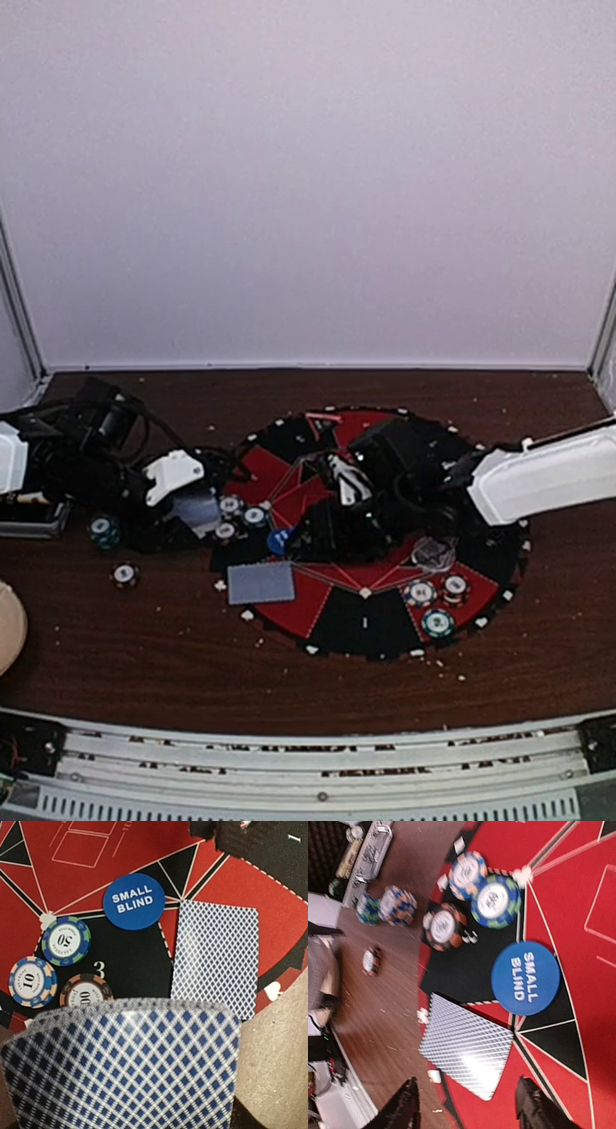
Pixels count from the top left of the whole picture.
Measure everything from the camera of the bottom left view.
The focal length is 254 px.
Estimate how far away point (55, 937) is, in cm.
19.3
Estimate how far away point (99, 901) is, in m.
0.201
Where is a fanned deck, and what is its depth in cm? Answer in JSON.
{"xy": [127, 1068], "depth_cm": 6.2}
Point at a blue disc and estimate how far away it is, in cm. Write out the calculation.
Position in the image: (134, 901)
Endpoints: (102, 906), (165, 898)
Span in the image = √((165 - 102)² + (906 - 898)²) = 64 px
Real span ≈ 4.9 cm
Distance = focal length × real span / span in the image = 254 × 4.9 / 64 = 19.4 cm
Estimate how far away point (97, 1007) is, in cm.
6.5
